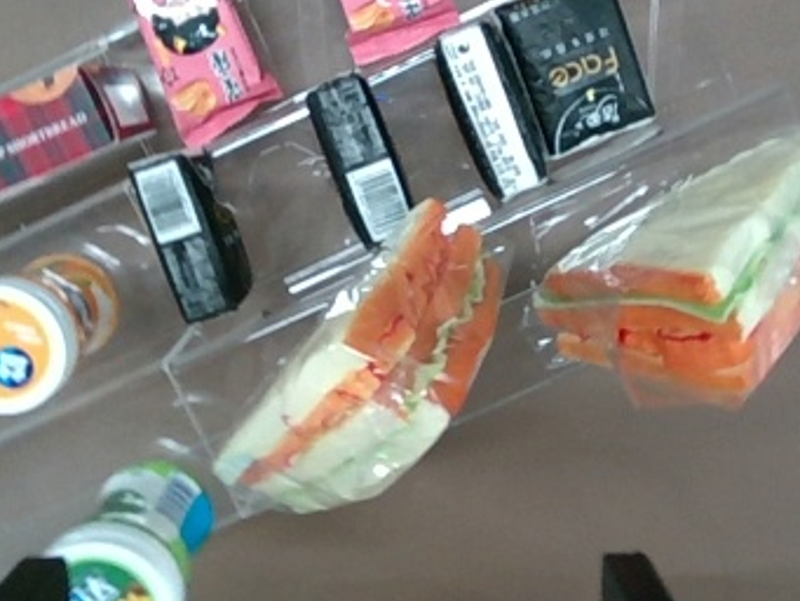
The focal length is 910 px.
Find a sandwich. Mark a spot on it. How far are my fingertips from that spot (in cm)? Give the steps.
Where the fingertips would meet: pixel (345, 563), depth ≈ 15.5 cm
Sandwich: pixel (369, 393), depth ≈ 29.1 cm
Forward = object depth − fingertip depth = 29.1 − 15.5 = 13.6 cm
Right of the fingertips ≈ -0.1 cm
Down from the fingertips ≈ -0.8 cm
Distance = √(forward² + right² + down²) = √(13.6² + (-0.1)² + (-0.8)²) = 13.6 cm
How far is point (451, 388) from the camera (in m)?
0.30
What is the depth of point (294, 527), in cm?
56.7
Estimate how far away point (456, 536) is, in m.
0.57
